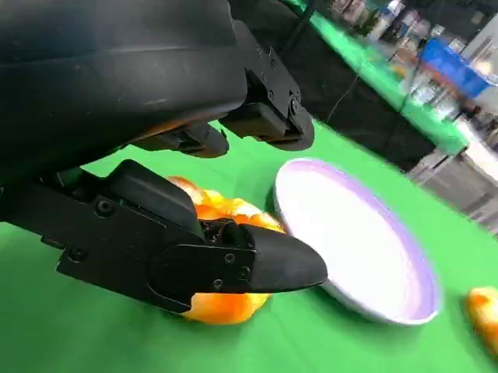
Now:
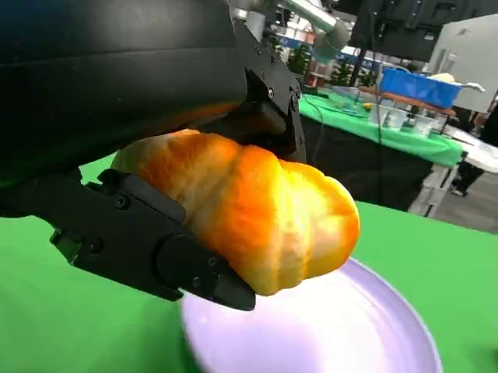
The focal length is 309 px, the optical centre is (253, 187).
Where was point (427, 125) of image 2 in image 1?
[446, 110]
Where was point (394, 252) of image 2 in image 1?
[402, 210]
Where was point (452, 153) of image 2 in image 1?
[455, 144]
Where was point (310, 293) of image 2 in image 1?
[348, 220]
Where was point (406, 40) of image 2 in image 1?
[454, 13]
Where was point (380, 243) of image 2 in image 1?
[393, 200]
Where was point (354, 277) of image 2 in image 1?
[381, 219]
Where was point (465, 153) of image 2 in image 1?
[465, 148]
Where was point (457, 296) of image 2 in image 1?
[440, 256]
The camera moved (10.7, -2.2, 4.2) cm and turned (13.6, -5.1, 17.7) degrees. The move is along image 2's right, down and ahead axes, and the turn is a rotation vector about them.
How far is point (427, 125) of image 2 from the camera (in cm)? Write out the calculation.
In image 1: (446, 110)
Lens distortion: small
Without the rotation = (446, 110) rotated by (-13.6, 5.1, -17.7) degrees = (452, 123)
Disparity in x = 452 − 427 = 25 px
Pixels from centre = 452 − 253 = 199 px
Depth = (focal length × move right − pixels from centre × move ahead) / disparity = (309 × 10.7 − 199 × 4.2) / 25 = (3306.3 − 835.8) / 25 = 2470.5 / 25 = 98.8 cm
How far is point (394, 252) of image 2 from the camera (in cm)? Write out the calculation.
In image 1: (402, 210)
Lens distortion: small
Without the rotation = (402, 210) rotated by (-13.6, 5.1, -17.7) degrees = (454, 233)
Disparity in x = 454 − 394 = 60 px
Pixels from centre = 454 − 253 = 201 px
Depth = (focal length × move right − pixels from centre × move ahead) / disparity = (309 × 10.7 − 201 × 4.2) / 60 = (3306.3 − 844.2) / 60 = 2462.1 / 60 = 41.0 cm
